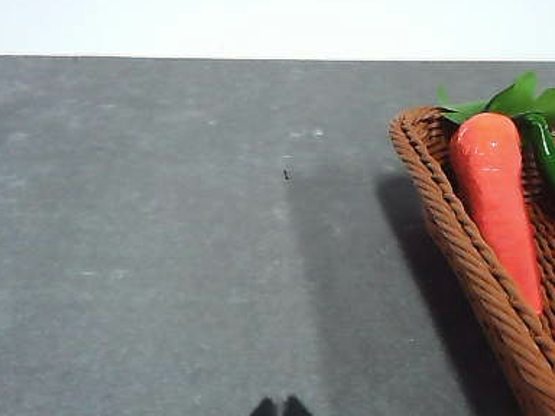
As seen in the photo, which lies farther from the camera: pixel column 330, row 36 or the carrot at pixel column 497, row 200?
pixel column 330, row 36

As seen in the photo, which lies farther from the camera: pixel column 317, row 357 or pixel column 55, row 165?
pixel column 55, row 165

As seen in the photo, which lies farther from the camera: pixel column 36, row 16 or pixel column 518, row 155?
pixel column 36, row 16

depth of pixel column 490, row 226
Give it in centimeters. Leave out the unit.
33.7

